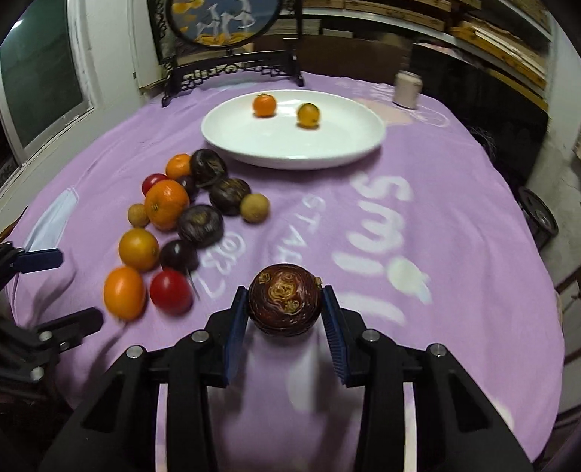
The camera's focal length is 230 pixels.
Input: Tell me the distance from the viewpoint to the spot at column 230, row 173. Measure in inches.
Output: 10.0 in or so.
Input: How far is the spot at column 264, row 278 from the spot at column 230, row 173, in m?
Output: That's roughly 0.175 m.
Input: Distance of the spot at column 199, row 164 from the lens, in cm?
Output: Approximately 21.9 cm.
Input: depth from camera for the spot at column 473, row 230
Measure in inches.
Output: About 7.6 in.
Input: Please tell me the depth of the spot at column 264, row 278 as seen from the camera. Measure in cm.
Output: I'd estimate 11.6 cm.
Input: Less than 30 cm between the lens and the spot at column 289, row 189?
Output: yes
